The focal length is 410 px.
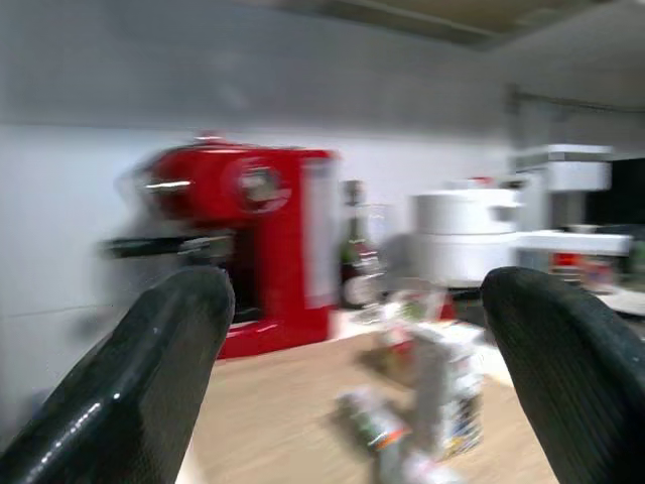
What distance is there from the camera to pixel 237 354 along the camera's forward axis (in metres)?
0.531

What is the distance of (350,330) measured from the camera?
0.647 meters

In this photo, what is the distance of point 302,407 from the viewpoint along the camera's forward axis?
0.401 meters

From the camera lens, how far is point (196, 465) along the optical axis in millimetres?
315

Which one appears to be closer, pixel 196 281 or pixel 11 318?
pixel 196 281

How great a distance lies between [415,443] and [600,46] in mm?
1108

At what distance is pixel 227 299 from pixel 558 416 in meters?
0.070

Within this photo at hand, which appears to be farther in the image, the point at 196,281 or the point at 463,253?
the point at 463,253

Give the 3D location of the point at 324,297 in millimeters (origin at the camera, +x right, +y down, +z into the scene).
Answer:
(-3, 81, 603)

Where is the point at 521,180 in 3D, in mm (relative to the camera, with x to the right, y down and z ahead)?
(421, -133, 879)

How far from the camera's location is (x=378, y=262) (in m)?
0.717

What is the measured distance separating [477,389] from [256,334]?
306mm

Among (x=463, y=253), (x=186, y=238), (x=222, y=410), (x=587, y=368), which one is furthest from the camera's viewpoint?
(x=463, y=253)

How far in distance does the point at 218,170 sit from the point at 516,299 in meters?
0.471

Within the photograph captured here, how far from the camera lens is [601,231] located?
0.928 m

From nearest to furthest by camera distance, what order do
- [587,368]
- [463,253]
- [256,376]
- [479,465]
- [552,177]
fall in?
[587,368] → [479,465] → [256,376] → [463,253] → [552,177]

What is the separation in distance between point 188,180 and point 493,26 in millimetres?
755

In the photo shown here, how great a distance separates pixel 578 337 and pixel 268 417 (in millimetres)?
362

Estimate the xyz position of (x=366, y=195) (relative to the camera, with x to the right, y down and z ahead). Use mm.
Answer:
(87, -103, 887)

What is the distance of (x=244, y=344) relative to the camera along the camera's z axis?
53.7cm

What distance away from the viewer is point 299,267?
576 mm

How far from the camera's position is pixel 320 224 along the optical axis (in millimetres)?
592

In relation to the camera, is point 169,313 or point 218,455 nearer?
point 169,313
